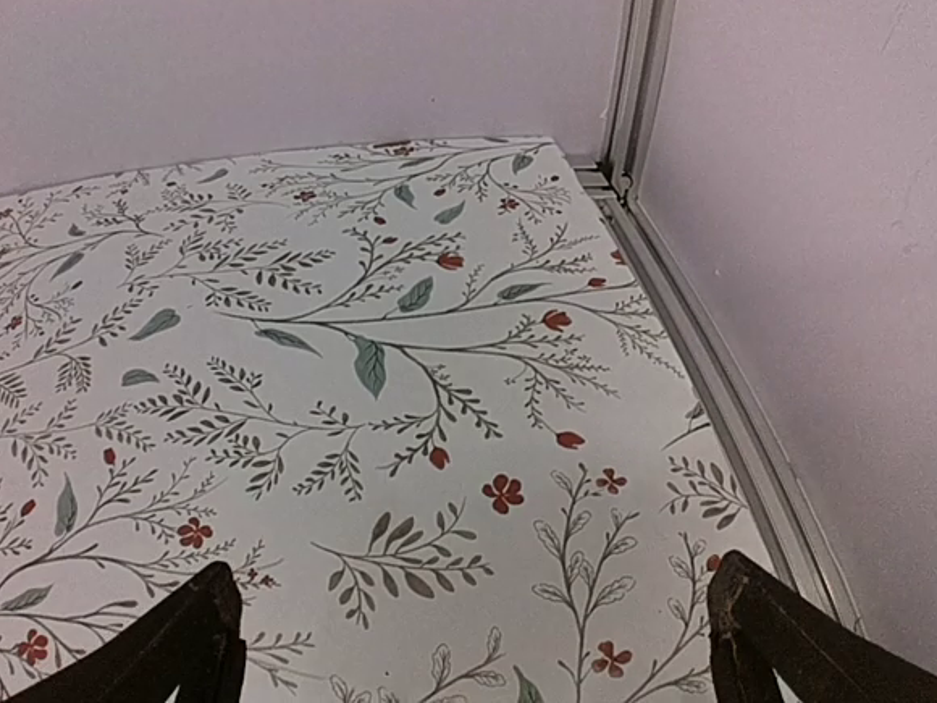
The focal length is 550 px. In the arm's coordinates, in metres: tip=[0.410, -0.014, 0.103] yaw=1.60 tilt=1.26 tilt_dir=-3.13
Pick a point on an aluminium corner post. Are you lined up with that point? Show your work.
Aluminium corner post: at (640, 41)
Where the gripper would land, going straight down: (466, 679)
Gap right in the picture ≈ 0.138 m
Gap up in the picture ≈ 0.390 m
Picture right, in the arm's axes = (cos(yaw), sin(yaw)) = (cos(1.60), sin(1.60)) = (-0.029, 1.000)
Picture up, in the arm's axes = (-sin(yaw), cos(yaw)) = (-1.000, -0.029)
Move = gap right · picture right + gap up · picture up = 0.138 · (-0.029, 1.000) + 0.390 · (-1.000, -0.029) = (-0.394, 0.127) m
Target = tip + move = (0.410, -0.014) + (-0.394, 0.127) = (0.016, 0.113) m
Length of the move = √((-0.394)² + 0.127²) = 0.414 m
Lined up (within 0.02 m)? 0.414 ≥ 0.02, so no
